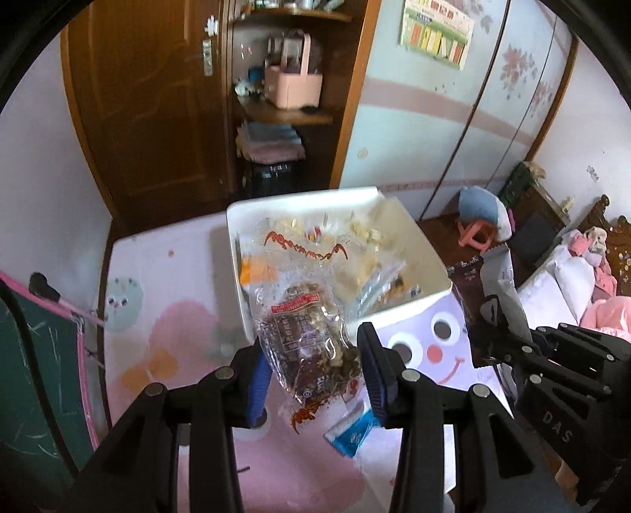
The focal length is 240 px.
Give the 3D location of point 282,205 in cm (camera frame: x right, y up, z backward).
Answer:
(-5.5, 11.0, -42.0)

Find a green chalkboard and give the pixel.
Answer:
(27, 379)

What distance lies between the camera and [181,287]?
0.380 m

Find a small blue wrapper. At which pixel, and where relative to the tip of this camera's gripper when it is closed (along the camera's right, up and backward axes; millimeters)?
[351,434], offset (51, -190, -137)

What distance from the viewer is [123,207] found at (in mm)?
1191

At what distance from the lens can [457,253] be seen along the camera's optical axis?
149.6cm

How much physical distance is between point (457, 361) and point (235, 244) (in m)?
0.429

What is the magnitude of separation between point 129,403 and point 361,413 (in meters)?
0.359

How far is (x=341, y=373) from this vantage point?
8.9cm

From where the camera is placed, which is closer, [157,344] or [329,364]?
[329,364]

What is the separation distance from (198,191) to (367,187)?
1036 mm

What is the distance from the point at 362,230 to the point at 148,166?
4.354 feet

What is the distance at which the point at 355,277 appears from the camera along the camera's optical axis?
1.209ft

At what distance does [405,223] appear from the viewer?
430 millimetres

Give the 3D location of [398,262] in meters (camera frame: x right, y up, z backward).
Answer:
(0.140, 0.009, -0.385)

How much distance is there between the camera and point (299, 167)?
1141 millimetres

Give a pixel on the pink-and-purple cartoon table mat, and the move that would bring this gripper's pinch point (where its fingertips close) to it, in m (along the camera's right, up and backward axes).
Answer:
[178, 339], offset (-0.214, -0.079, -0.197)

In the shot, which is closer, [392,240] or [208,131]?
[392,240]

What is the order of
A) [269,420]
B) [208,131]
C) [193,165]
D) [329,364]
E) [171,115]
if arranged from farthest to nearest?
[193,165] > [208,131] > [171,115] > [269,420] > [329,364]

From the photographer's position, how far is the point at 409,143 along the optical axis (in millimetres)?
962
